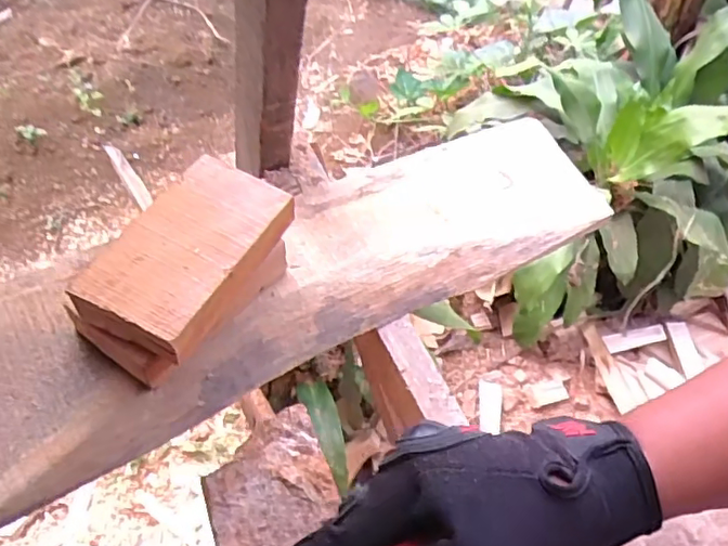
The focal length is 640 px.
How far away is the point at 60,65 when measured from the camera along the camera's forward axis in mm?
2440

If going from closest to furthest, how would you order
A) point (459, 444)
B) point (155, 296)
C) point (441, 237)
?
point (459, 444), point (155, 296), point (441, 237)

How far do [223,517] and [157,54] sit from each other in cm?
245.3

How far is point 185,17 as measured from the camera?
8.768ft

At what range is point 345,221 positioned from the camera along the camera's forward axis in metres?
0.610

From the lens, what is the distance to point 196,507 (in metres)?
1.305

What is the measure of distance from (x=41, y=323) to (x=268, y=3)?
0.312 m

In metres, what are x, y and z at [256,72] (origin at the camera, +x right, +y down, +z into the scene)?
(-0.097, -0.180, 0.571)

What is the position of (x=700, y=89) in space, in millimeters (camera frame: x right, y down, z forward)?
(596, -326, 1130)

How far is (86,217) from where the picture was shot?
220.0cm

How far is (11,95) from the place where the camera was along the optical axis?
2310 millimetres

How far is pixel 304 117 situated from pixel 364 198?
2.053 m

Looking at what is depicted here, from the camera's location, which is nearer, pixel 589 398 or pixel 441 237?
pixel 441 237

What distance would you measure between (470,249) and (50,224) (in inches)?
76.19

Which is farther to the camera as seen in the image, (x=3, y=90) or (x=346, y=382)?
(x=3, y=90)

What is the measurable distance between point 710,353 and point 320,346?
3.761 ft

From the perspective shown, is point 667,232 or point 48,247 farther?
point 48,247

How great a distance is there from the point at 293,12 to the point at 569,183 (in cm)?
35.5

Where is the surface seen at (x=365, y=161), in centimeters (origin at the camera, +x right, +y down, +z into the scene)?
(0.6, -41.0, 235.2)

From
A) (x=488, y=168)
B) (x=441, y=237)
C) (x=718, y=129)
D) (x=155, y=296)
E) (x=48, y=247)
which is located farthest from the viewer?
(x=48, y=247)

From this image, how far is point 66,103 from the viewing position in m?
2.339

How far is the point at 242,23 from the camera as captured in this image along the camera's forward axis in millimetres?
555

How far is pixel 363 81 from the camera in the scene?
8.270 ft
